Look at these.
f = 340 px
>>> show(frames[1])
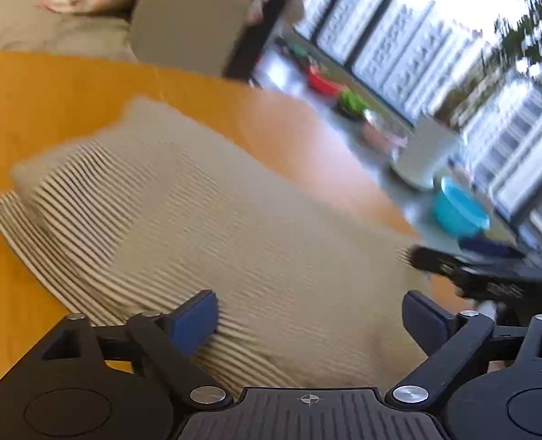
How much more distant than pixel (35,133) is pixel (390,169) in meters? 1.73m
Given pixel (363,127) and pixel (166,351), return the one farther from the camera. Pixel (363,127)
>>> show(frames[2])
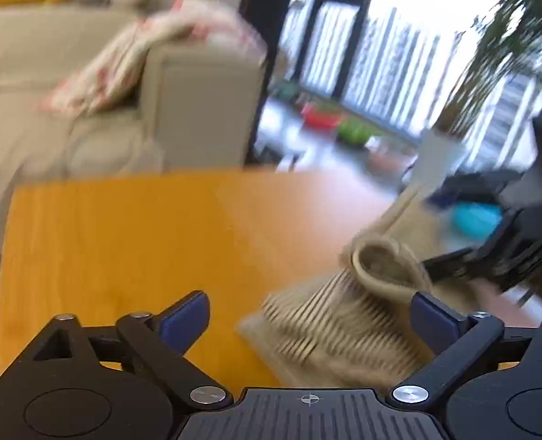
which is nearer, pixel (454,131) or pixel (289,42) Pixel (454,131)
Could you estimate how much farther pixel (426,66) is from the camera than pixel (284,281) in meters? 1.87m
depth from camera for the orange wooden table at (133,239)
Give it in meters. 0.32m
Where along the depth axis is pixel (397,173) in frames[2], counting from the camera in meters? 2.12m
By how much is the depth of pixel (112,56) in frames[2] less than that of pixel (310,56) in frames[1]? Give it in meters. 2.31m
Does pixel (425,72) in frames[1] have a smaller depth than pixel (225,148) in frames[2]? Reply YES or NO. NO
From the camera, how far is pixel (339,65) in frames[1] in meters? 2.88m
